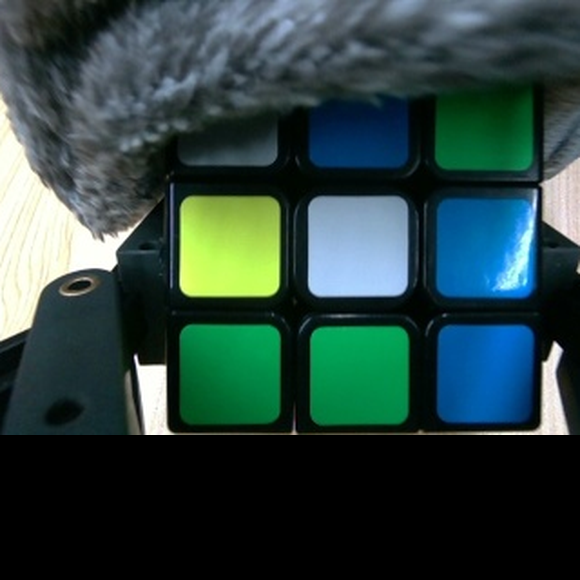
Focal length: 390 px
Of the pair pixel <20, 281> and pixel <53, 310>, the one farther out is pixel <20, 281>.
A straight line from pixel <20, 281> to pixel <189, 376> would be 15.9 centimeters long.
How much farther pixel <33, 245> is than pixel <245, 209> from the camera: 12.5 centimeters.
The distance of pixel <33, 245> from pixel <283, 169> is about 17.7 centimeters.
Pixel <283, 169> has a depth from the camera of 6.9 centimeters.
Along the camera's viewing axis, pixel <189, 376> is 7.0 centimeters out.
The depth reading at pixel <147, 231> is 8.2 centimeters.
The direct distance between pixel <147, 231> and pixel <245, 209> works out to 2.5 centimeters.
